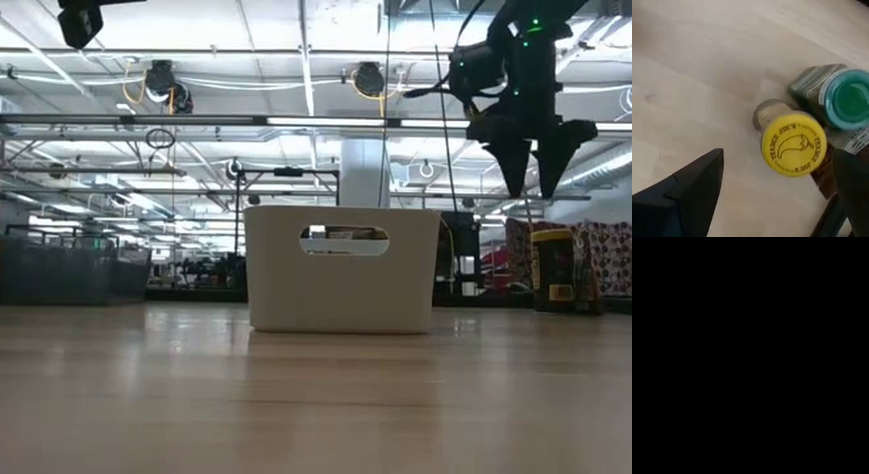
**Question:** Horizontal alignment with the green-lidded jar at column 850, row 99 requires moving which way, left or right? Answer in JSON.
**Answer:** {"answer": "right"}

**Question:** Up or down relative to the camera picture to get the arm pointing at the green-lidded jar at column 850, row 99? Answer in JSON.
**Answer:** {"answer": "up"}

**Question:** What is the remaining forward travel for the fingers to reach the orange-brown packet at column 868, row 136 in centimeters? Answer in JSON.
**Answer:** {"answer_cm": 5.7}

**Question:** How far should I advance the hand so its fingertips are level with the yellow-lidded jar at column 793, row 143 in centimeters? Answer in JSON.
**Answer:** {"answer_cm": 4.4}

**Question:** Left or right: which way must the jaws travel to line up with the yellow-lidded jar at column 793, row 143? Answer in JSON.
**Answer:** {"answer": "right"}

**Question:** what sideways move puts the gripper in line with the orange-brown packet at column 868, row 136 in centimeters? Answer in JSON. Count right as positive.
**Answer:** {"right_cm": 7.7}

